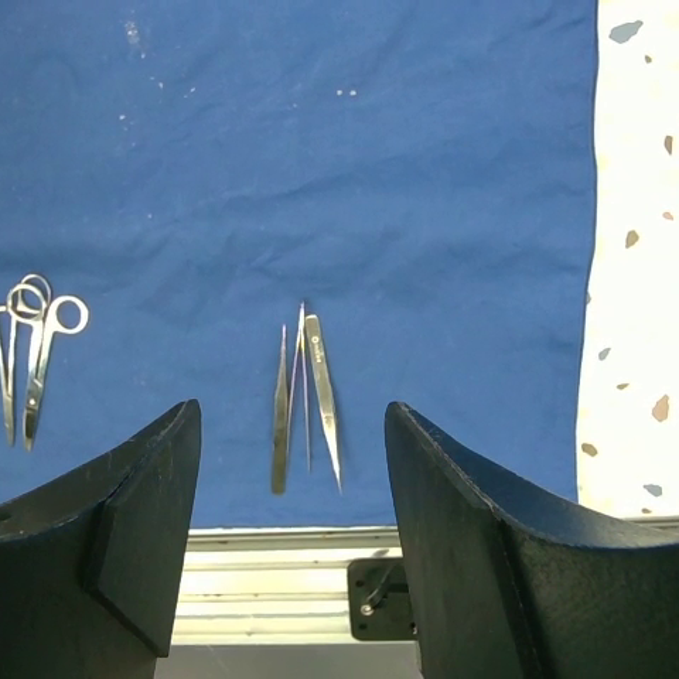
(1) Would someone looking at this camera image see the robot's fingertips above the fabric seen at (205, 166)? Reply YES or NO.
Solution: NO
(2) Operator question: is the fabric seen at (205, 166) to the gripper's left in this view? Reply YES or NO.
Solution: YES
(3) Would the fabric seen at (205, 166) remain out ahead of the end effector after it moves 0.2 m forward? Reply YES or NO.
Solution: YES
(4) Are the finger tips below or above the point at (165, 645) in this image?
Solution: above
